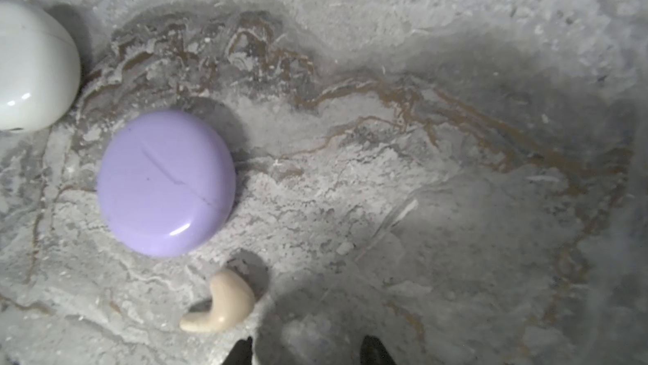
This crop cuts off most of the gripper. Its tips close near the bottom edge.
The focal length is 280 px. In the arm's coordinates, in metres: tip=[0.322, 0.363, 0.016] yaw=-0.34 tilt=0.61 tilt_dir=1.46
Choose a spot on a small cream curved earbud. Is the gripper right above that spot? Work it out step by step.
Small cream curved earbud: pixel (220, 302)
Spot straight below the gripper: (306, 347)
Offset right in the picture ~ -0.030 m
Offset up in the picture ~ 0.015 m
Picture right, in the arm's axes = (cos(yaw), sin(yaw)) = (cos(-0.34), sin(-0.34)) = (0.943, -0.333)
Picture up, in the arm's axes = (-sin(yaw), cos(yaw)) = (0.333, 0.943)
Move = offset right * picture right + offset up * picture up = -0.030 * (0.943, -0.333) + 0.015 * (0.333, 0.943) = (-0.023, 0.024) m
Goal = tip + move = (0.322, 0.363) + (-0.023, 0.024) = (0.299, 0.387) m
Length of the move = sqrt((-0.023)**2 + 0.024**2) = 0.033 m
Lined up (within 0.02 m)? 0.033 >= 0.02, so no
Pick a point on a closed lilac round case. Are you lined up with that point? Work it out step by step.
Closed lilac round case: pixel (166, 184)
Spot straight below the gripper: (306, 347)
Offset right in the picture ~ -0.044 m
Offset up in the picture ~ 0.053 m
Picture right, in the arm's axes = (cos(yaw), sin(yaw)) = (cos(-0.34), sin(-0.34)) = (0.943, -0.333)
Picture up, in the arm's axes = (-sin(yaw), cos(yaw)) = (0.333, 0.943)
Move = offset right * picture right + offset up * picture up = -0.044 * (0.943, -0.333) + 0.053 * (0.333, 0.943) = (-0.024, 0.065) m
Goal = tip + move = (0.322, 0.363) + (-0.024, 0.065) = (0.298, 0.428) m
Length of the move = sqrt((-0.024)**2 + 0.065**2) = 0.069 m
Lined up (within 0.02 m)? 0.069 >= 0.02, so no
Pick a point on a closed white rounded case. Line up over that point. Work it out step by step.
Closed white rounded case: pixel (14, 64)
Spot straight below the gripper: (306, 347)
Offset right in the picture ~ -0.108 m
Offset up in the picture ~ 0.099 m
Picture right, in the arm's axes = (cos(yaw), sin(yaw)) = (cos(-0.34), sin(-0.34)) = (0.943, -0.333)
Picture up, in the arm's axes = (-sin(yaw), cos(yaw)) = (0.333, 0.943)
Move = offset right * picture right + offset up * picture up = -0.108 * (0.943, -0.333) + 0.099 * (0.333, 0.943) = (-0.069, 0.129) m
Goal = tip + move = (0.322, 0.363) + (-0.069, 0.129) = (0.253, 0.492) m
Length of the move = sqrt((-0.069)**2 + 0.129**2) = 0.146 m
Lined up to begin with (within 0.02 m)? 0.146 >= 0.02, so no
